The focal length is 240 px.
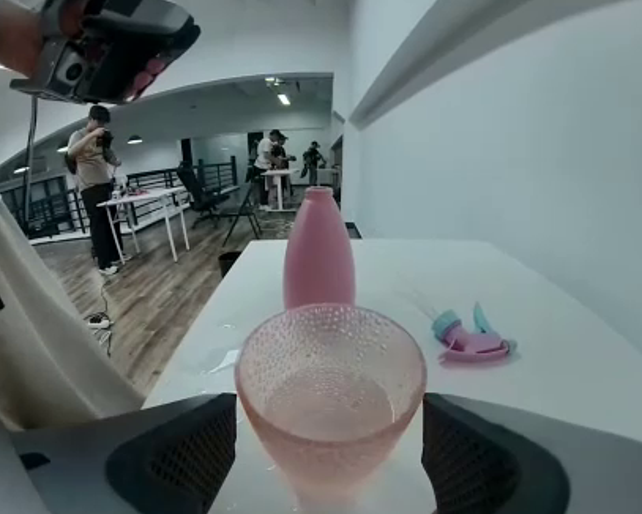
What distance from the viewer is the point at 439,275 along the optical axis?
0.385 m

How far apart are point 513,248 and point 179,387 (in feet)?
2.328

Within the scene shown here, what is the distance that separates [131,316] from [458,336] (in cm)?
207.8

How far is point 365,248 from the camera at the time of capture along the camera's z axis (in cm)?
50.5

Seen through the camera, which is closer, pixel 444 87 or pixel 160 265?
pixel 444 87

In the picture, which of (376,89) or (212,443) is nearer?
(212,443)

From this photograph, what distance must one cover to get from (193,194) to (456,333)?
4058mm

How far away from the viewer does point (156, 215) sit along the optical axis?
4.072 meters

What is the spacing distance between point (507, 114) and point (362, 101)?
5.862 ft

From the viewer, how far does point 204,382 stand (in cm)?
18.8

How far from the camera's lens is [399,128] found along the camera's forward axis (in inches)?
56.85

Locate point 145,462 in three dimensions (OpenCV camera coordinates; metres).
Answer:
(-0.040, 0.045, 0.035)

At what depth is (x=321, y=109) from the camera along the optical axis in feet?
15.264

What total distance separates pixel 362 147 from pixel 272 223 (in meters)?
1.818

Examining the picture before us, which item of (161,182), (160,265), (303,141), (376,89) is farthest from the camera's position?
(303,141)

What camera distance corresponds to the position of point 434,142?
38.23 inches

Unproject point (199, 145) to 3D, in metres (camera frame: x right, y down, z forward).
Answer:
(-2.574, -2.417, 4.644)

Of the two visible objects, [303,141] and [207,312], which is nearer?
[207,312]

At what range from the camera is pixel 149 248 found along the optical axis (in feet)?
9.613

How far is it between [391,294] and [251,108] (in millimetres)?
5435

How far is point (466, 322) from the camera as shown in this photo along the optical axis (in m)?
0.262

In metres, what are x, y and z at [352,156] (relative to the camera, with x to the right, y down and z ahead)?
(0.427, -1.379, 3.181)

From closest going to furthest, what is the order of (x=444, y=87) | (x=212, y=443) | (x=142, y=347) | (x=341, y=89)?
(x=212, y=443), (x=444, y=87), (x=142, y=347), (x=341, y=89)
